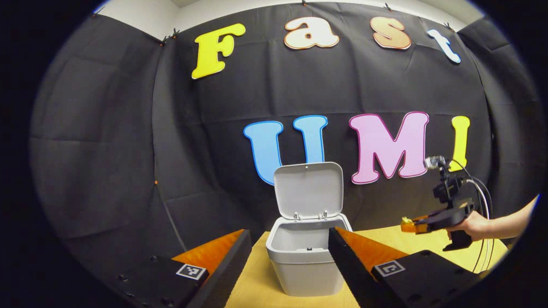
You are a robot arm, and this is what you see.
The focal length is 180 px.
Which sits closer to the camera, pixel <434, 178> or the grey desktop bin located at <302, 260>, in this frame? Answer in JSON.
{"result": "grey desktop bin located at <302, 260>"}
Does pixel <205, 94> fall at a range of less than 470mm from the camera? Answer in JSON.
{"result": false}
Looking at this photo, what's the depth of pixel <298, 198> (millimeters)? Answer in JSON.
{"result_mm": 500}
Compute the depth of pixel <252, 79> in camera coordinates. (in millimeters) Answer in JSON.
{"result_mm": 665}
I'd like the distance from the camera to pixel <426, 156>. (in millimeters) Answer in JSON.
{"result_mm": 521}
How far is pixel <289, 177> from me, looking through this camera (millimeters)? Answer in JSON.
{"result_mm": 488}
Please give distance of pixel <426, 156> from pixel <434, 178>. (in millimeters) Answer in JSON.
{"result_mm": 154}
